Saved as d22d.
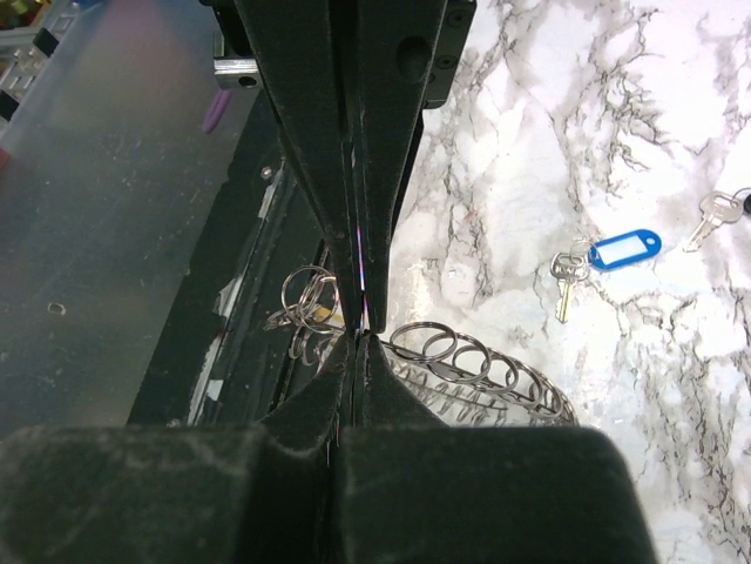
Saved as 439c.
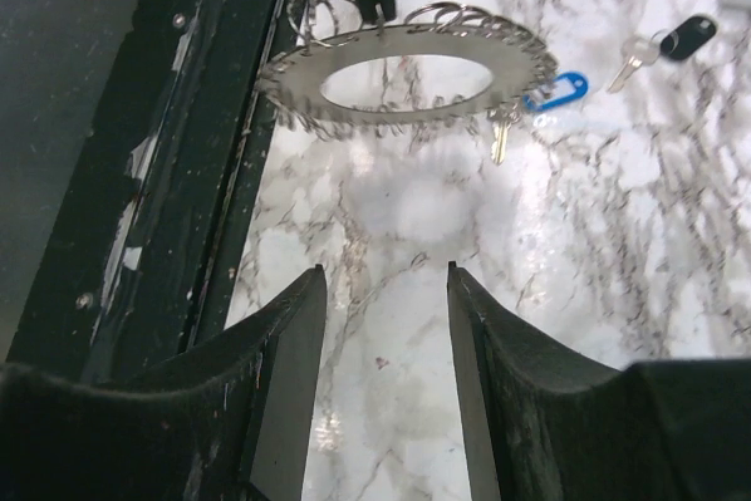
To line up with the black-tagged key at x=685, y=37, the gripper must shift right.
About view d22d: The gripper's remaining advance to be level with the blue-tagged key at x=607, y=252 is 142 millimeters.
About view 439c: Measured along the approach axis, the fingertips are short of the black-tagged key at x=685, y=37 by 240 millimeters.
